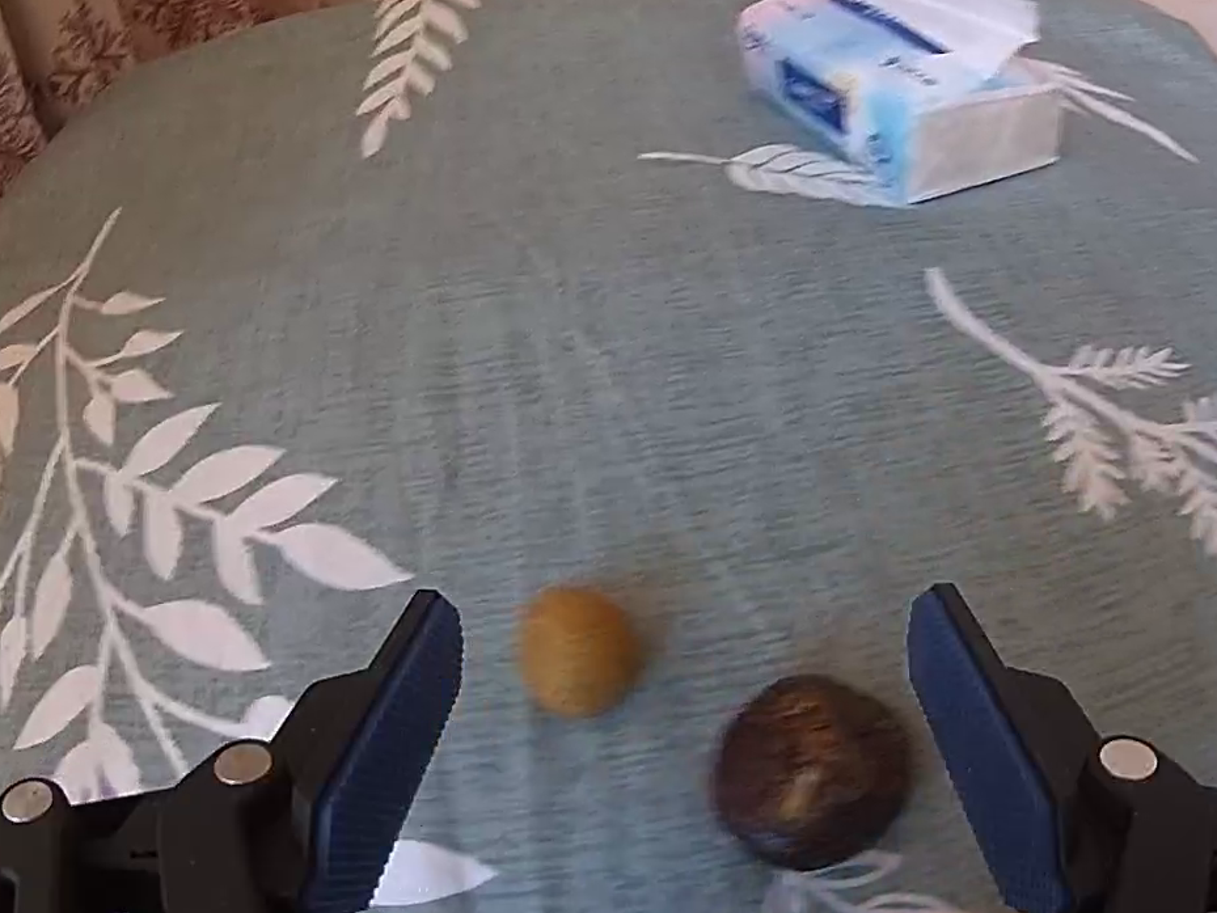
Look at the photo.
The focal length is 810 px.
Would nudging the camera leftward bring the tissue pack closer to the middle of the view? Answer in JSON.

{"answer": "no"}

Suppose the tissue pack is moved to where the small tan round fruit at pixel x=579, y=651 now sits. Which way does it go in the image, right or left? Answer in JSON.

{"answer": "left"}

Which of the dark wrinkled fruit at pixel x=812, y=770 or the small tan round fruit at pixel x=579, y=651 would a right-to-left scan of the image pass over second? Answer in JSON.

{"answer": "the small tan round fruit"}

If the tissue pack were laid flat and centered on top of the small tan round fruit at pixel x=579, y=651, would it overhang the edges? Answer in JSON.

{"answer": "yes"}

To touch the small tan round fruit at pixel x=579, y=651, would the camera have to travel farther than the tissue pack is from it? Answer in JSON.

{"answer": "no"}

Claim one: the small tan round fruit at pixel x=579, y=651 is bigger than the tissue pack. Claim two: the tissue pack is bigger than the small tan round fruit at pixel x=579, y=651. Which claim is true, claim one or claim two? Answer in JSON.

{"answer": "claim two"}

